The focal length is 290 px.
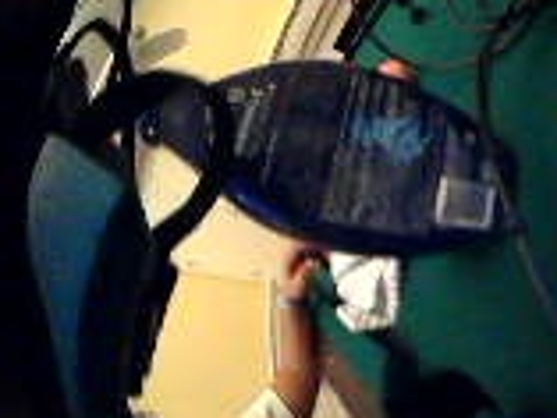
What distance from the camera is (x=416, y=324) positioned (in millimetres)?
254

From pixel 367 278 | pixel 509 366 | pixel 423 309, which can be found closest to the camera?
pixel 509 366

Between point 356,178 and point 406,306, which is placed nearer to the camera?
point 356,178

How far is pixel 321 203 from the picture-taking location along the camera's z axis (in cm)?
14.7

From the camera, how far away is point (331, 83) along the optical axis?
147 millimetres

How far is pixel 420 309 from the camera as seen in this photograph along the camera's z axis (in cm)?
25.1

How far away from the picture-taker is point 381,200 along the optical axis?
14.7 cm

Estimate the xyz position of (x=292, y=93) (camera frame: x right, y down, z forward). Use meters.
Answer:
(0.003, -0.055, 0.145)

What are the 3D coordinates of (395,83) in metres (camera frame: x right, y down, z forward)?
(0.060, -0.072, 0.148)

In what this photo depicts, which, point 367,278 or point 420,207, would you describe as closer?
point 420,207

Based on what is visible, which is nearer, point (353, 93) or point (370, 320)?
point (353, 93)

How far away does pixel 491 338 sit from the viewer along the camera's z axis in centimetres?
14.9

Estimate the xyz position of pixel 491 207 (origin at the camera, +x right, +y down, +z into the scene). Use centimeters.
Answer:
(12.8, -0.1, 14.4)

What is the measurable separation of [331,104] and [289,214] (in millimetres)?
58

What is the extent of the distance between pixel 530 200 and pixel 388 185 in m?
0.096

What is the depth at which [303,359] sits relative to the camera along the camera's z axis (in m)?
0.554

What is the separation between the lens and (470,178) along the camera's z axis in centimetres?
14.5

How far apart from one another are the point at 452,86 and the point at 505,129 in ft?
0.386

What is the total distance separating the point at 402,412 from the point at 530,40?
1.150ft

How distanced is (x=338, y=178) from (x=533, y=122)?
14.1 cm

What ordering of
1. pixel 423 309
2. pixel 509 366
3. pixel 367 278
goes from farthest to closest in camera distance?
pixel 367 278, pixel 423 309, pixel 509 366

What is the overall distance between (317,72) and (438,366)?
24.6cm

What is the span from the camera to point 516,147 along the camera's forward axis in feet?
0.488
